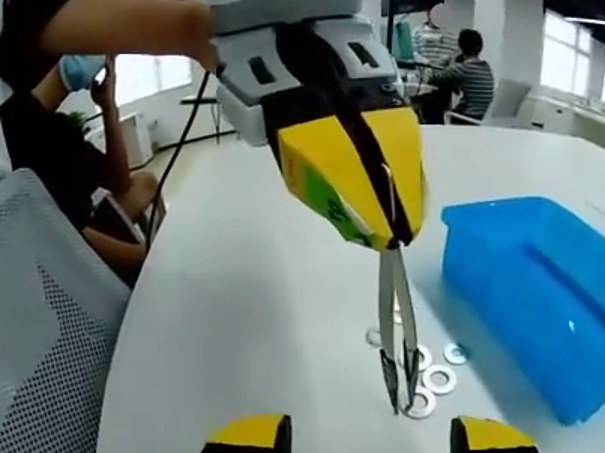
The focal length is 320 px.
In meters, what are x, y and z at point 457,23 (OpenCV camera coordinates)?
(2.010, -3.150, 3.605)

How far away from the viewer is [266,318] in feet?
0.686

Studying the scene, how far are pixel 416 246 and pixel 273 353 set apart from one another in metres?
0.155

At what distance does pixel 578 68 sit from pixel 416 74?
14.650 feet

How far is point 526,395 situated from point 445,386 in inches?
1.96

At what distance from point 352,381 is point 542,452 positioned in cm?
11.3

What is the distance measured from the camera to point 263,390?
15.9 cm

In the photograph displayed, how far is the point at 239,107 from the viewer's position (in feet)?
0.379

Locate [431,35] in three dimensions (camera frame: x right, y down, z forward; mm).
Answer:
(721, -1261, 1641)

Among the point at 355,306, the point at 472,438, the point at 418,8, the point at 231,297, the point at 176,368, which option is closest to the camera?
the point at 472,438

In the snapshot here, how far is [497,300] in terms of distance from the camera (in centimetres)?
16.0

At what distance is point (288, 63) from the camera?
13.0 centimetres

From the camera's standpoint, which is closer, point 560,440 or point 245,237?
point 560,440

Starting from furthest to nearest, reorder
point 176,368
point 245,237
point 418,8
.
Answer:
point 418,8 > point 245,237 > point 176,368

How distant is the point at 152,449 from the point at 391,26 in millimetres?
2058

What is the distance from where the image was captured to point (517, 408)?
0.119 metres

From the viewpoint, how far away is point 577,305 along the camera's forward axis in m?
0.169

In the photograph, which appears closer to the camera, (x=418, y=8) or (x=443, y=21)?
(x=418, y=8)

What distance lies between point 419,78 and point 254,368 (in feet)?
7.298

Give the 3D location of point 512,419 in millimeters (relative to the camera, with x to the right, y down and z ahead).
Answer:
(105, 99, 114)

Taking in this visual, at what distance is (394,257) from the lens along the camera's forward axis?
0.330ft

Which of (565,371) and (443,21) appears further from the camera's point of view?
(443,21)

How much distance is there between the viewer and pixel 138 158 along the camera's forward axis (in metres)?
3.711
